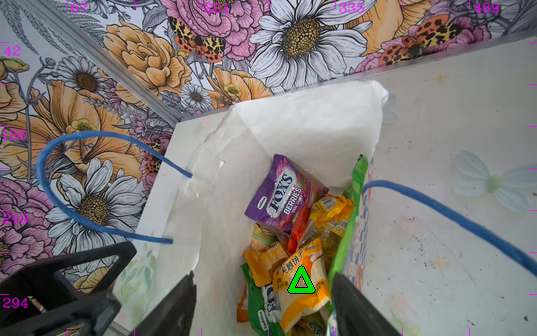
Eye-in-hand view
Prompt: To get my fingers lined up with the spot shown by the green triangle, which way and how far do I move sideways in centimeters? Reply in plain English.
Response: The left-right offset of the spot shown by the green triangle with respect to the end effector is 5.2 centimetres to the right.

